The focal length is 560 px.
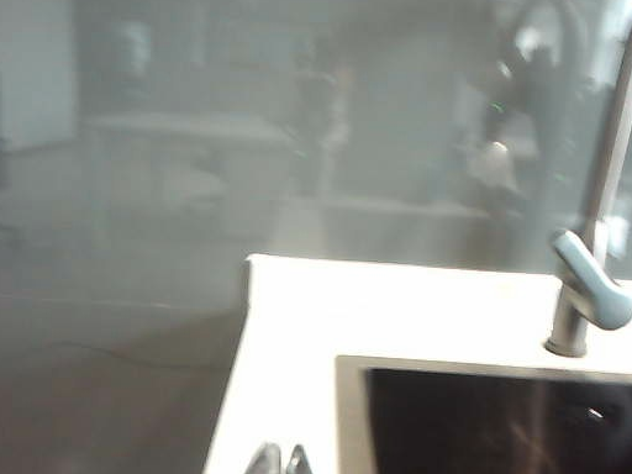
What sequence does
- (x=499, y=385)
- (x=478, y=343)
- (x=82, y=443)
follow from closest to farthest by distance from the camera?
(x=499, y=385) → (x=478, y=343) → (x=82, y=443)

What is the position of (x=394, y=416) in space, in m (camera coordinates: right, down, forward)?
(0.072, 0.164, 0.508)

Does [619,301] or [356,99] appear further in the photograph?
[356,99]

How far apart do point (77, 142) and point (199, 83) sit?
0.468ft

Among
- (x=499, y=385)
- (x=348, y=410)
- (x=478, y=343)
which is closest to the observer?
(x=348, y=410)

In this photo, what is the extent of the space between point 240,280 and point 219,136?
162mm

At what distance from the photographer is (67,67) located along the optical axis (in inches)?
22.77

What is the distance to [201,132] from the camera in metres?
0.595

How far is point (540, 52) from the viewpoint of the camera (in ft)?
1.883

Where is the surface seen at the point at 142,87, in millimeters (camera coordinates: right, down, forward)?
(-177, -153, 583)

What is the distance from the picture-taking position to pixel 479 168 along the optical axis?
1.988ft

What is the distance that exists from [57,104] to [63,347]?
0.271 m

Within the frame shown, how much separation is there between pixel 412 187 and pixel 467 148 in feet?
0.232

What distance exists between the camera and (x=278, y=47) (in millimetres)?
573

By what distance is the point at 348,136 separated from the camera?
23.50 inches

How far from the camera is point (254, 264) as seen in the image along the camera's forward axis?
2.040ft

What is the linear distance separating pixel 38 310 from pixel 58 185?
0.479 ft

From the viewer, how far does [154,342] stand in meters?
0.654

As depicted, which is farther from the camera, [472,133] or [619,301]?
[472,133]

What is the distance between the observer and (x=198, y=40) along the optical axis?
0.572 metres

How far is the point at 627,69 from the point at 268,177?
359 millimetres

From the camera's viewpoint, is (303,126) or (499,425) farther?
(303,126)

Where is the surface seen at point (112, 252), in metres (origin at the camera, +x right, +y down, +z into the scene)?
(-0.223, 0.017, 0.627)
